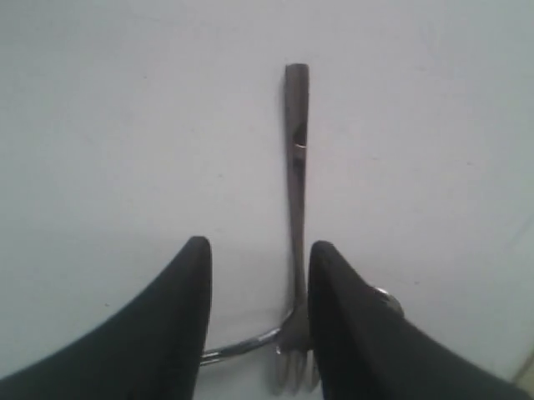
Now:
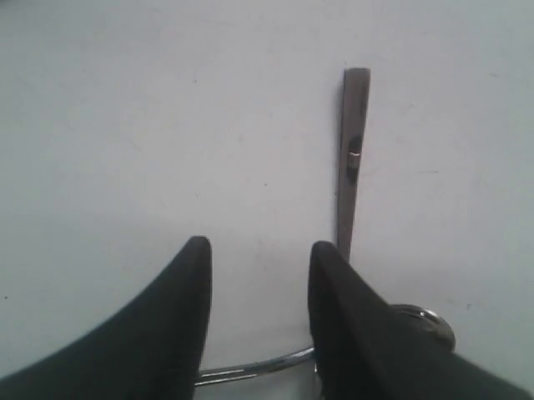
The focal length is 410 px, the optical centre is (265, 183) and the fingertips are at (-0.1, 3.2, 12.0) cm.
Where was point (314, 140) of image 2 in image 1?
[262, 133]
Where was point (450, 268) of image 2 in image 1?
[395, 250]
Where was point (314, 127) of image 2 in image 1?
[262, 120]
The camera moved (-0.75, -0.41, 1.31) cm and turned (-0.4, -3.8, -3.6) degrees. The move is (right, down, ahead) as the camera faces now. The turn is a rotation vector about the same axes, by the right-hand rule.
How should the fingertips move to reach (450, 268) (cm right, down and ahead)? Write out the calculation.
In image 1: (395, 250)
Lens distortion: small
Without the rotation = (395, 250) rotated by (0.4, 3.8, 3.6) degrees = (421, 258)
Disparity in x = 421 − 450 = -29 px
Pixels from centre = 421 − 265 = 156 px
Depth = (focal length × move right − pixels from centre × move ahead) / disparity = (410 × (-0.75) − 156 × 1.31) / (-29) = (-307.5 − 204.36) / (-29) = -511.86 / (-29) = 17.7 cm
Right of the camera = (x − centre x) × depth / focal length = (450 − 265) × 17.7 / 410 = 8.0 cm
Down from the camera = (y − centre y) × depth / focal length = (268 − 183) × 17.7 / 410 = 3.7 cm
Offset = (right, down, depth) − fingertips = (8.0, 3.7, 17.7) − (-0.1, 3.2, 12.0) = (8.1, 0.5, 5.7) cm
Between the fingers? no
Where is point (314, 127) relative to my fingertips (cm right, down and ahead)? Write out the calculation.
In image 1: (262, 120)
Lens distortion: small
Without the rotation = (262, 120) rotated by (0.4, 3.8, 3.6) degrees = (293, 118)
Disparity in x = 293 − 314 = -21 px
Pixels from centre = 293 − 265 = 28 px
Depth = (focal length × move right − pixels from centre × move ahead) / disparity = (410 × (-0.75) − 28 × 1.31) / (-21) = (-307.5 − 36.68) / (-21) = -344.18 / (-21) = 16.4 cm
Right of the camera = (x − centre x) × depth / focal length = (314 − 265) × 16.4 / 410 = 2.0 cm
Down from the camera = (y − centre y) × depth / focal length = (127 − 183) × 16.4 / 410 = -2.2 cm
Offset = (right, down, depth) − fingertips = (2.0, -2.2, 16.4) − (-0.1, 3.2, 12.0) = (2.1, -5.4, 4.4) cm
Between the fingers? no
